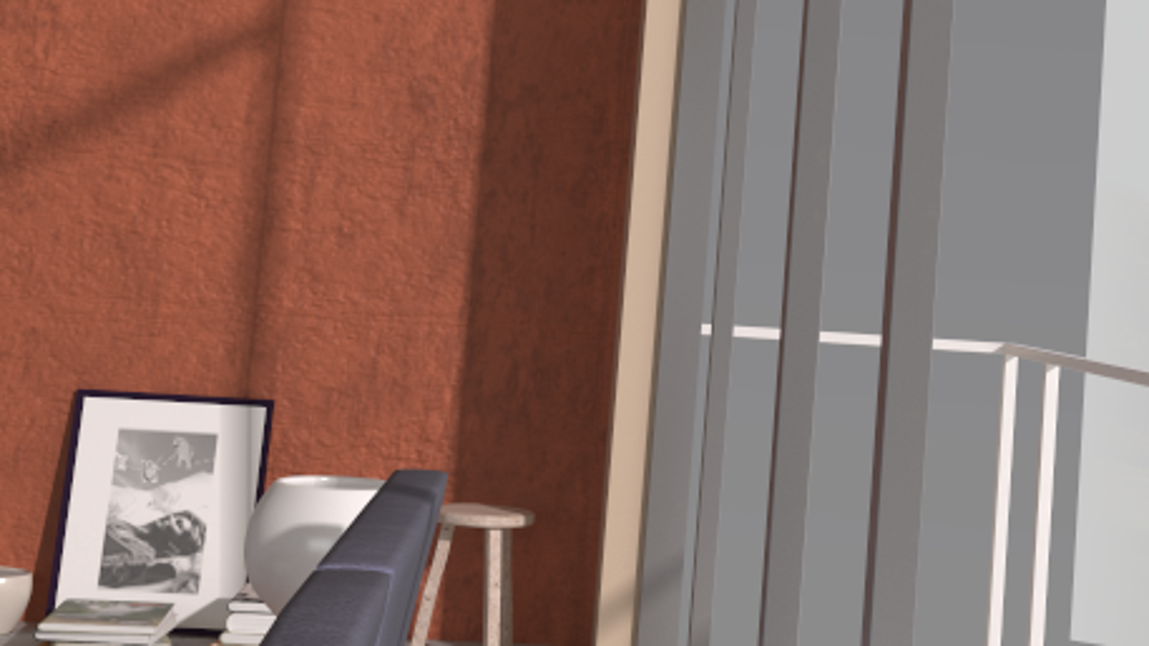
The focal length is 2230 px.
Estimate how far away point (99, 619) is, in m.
4.966
